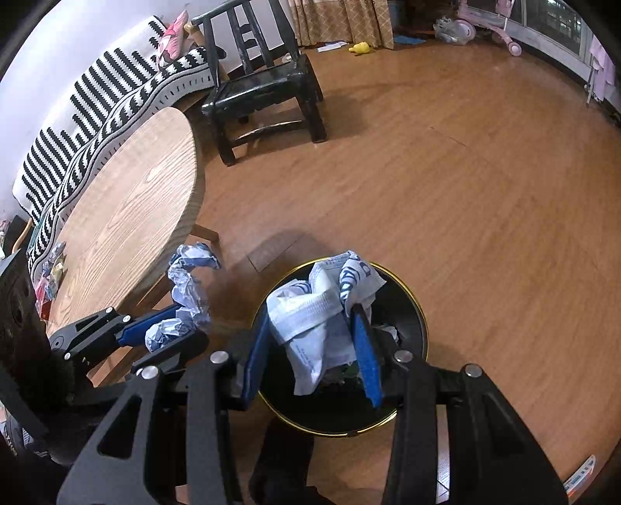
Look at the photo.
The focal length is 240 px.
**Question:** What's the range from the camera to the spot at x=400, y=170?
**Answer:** About 64.5 cm

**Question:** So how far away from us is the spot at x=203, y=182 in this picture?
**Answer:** About 21.0 cm

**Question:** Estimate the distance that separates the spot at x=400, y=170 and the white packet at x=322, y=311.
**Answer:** About 66.2 cm

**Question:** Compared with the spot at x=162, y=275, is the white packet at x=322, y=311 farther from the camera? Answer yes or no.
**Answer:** No

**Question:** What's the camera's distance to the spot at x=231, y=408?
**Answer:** About 6.3 cm

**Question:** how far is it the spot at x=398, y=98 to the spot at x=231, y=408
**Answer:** About 109.8 cm

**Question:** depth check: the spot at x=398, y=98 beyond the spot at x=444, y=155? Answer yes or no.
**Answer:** Yes

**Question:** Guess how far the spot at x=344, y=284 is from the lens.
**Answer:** About 12.0 cm

